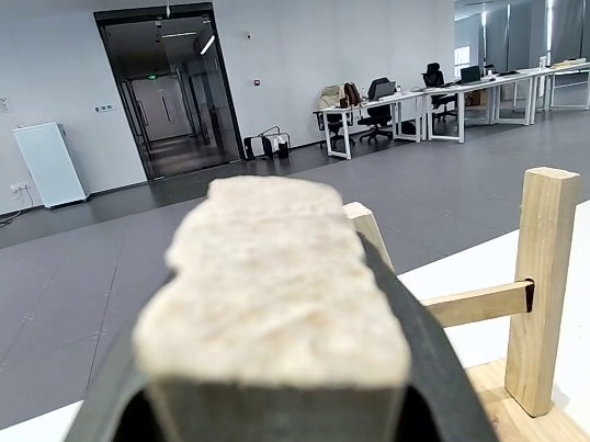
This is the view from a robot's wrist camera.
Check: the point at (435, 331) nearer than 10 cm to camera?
yes

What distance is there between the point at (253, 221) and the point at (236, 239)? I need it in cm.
0.7

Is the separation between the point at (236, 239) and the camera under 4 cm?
no

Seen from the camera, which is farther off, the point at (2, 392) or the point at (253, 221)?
point at (2, 392)

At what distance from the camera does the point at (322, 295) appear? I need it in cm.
6.4

